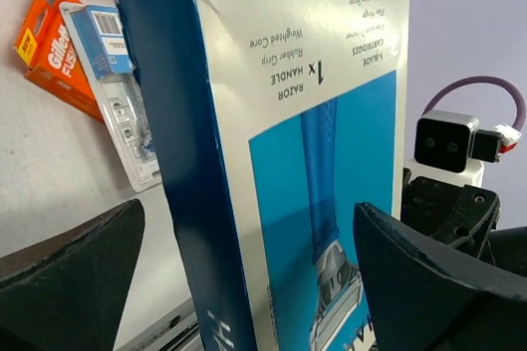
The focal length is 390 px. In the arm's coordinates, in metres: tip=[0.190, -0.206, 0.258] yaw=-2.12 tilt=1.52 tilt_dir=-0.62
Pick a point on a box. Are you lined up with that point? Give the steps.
Box: pixel (272, 78)
Where the gripper would land if lowered vertically: (249, 207)
Offset right in the picture ~ -0.042 m, after correcting for the viewing angle (in raw pixels, the point is right of the landing spot)
Offset up in the picture ~ 0.013 m
Picture right, in the arm's axes = (cos(yaw), sin(yaw)) = (cos(-2.12), sin(-2.12)) = (-0.522, -0.853)
Picture up, in the arm's axes = (-sin(yaw), cos(yaw)) = (0.853, -0.522)
Move = offset right * picture right + offset up * picture up = -0.042 * (-0.522, -0.853) + 0.013 * (0.853, -0.522) = (0.033, 0.029) m
Target = tip + move = (0.190, -0.206) + (0.033, 0.029) = (0.223, -0.177) m
Length of the move = sqrt(0.033**2 + 0.029**2) = 0.044 m
Lined up (within 0.02 m)? 0.044 >= 0.02, so no
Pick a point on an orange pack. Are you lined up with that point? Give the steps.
Orange pack: pixel (44, 48)
Where the gripper would land if lowered vertically: (249, 207)
Offset right in the picture ~ -0.025 m
Offset up in the picture ~ 0.206 m
Picture right, in the arm's axes = (cos(yaw), sin(yaw)) = (cos(-2.12), sin(-2.12)) = (-0.522, -0.853)
Picture up, in the arm's axes = (-sin(yaw), cos(yaw)) = (0.853, -0.522)
Move = offset right * picture right + offset up * picture up = -0.025 * (-0.522, -0.853) + 0.206 * (0.853, -0.522) = (0.189, -0.086) m
Target = tip + move = (0.190, -0.206) + (0.189, -0.086) = (0.379, -0.292) m
Length of the move = sqrt(0.189**2 + (-0.086)**2) = 0.208 m
Lined up (within 0.02 m)? 0.208 >= 0.02, so no
